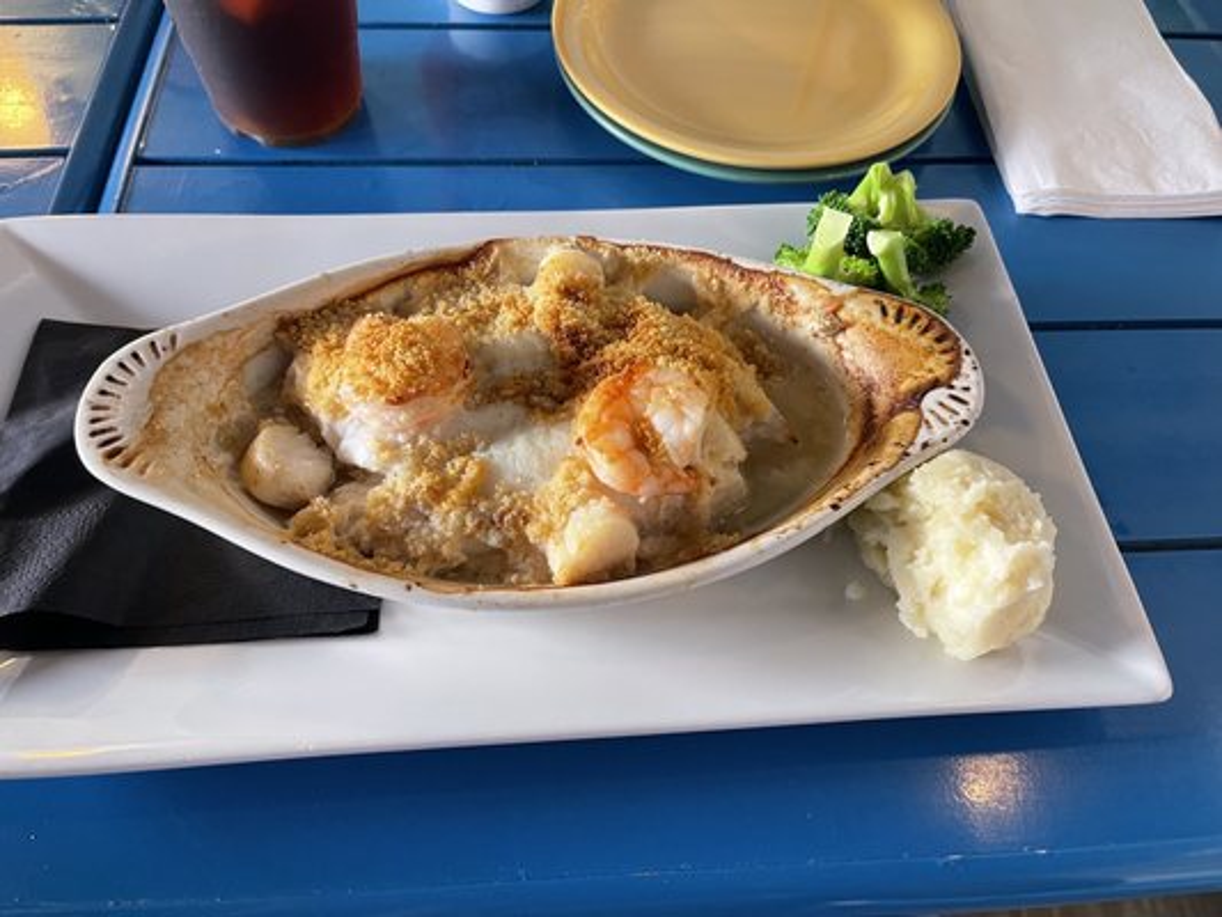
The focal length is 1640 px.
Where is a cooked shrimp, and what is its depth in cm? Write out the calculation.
Pixel: (384, 383)
Edge pixels: (312, 413), (464, 347)
Size in pixels = √((464 − 312)² + (413 − 347)²) = 166 px
Physical size ≈ 4.7 cm
Distance from the camera = focal length × physical size / size in pixels = 1640 × 4.7 / 166 = 46.4 cm
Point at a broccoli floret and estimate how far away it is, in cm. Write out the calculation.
Pixel: (879, 239)
Edge pixels: (782, 246), (970, 246)
Size in pixels = 970 − 782 = 188 px
Physical size ≈ 6.3 cm
Distance from the camera = focal length × physical size / size in pixels = 1640 × 6.3 / 188 = 55.0 cm
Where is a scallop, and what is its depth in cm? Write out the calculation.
Pixel: (285, 466)
Edge pixels: (246, 452), (331, 482)
Size in pixels = √((331 − 246)² + (482 − 452)²) = 90 px
Physical size ≈ 2.5 cm
Distance from the camera = focal length × physical size / size in pixels = 1640 × 2.5 / 90 = 45.6 cm
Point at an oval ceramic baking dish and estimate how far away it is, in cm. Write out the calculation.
Pixel: (785, 312)
Edge pixels: (76, 422), (977, 381)
Size in pixels = √((977 − 76)² + (422 − 381)²) = 902 px
Physical size ≈ 25.9 cm
Distance from the camera = focal length × physical size / size in pixels = 1640 × 25.9 / 902 = 47.1 cm
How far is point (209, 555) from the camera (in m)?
0.47
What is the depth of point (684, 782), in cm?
45.3
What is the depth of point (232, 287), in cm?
54.4
